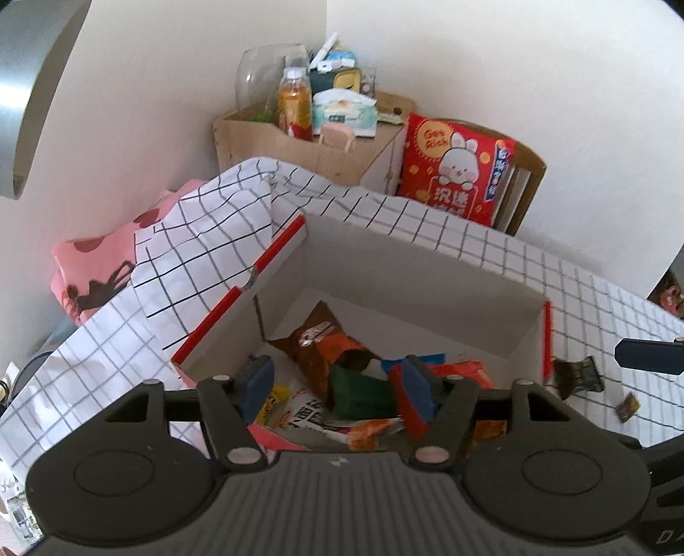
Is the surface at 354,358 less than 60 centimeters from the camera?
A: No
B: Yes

B

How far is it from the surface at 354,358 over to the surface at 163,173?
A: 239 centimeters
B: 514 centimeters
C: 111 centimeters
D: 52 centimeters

D

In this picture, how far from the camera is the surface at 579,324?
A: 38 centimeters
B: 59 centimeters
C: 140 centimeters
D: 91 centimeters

A

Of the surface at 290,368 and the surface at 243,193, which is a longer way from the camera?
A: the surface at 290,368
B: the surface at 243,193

B

